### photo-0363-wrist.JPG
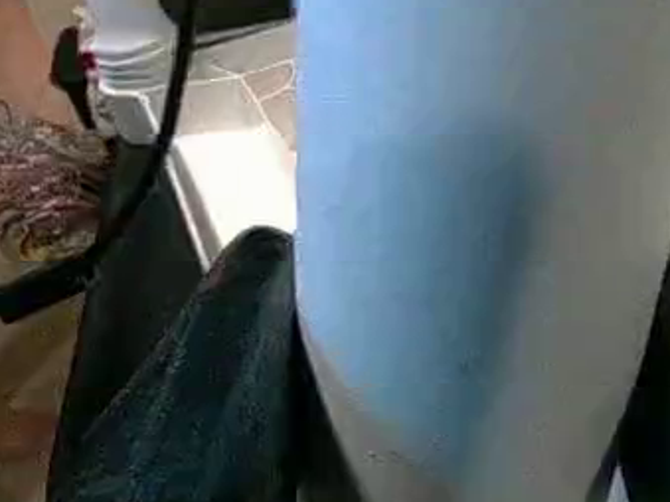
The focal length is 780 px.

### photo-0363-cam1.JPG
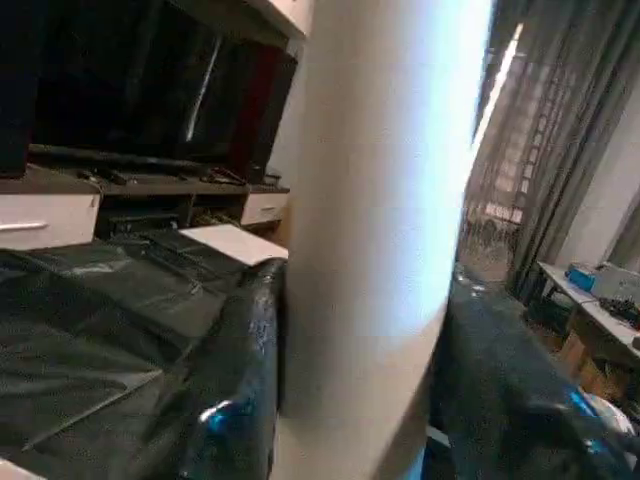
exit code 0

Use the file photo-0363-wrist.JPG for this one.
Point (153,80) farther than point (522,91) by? 34.5 centimeters
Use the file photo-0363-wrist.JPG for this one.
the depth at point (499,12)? 6.0 centimeters
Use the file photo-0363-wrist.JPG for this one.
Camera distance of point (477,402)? 7.8 centimeters
